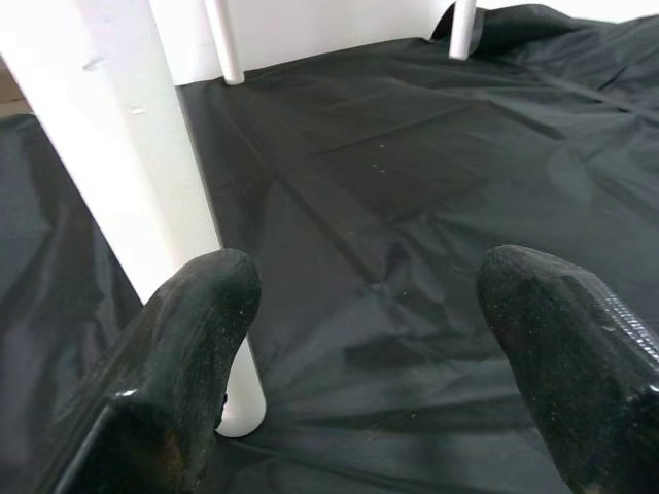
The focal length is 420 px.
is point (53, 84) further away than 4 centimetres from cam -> Yes
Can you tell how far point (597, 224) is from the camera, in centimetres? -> 28 centimetres
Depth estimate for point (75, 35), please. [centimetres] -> 8 centimetres
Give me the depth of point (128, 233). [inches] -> 4 inches
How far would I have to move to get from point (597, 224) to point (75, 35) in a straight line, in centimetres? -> 30 centimetres
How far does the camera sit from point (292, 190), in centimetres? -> 31 centimetres
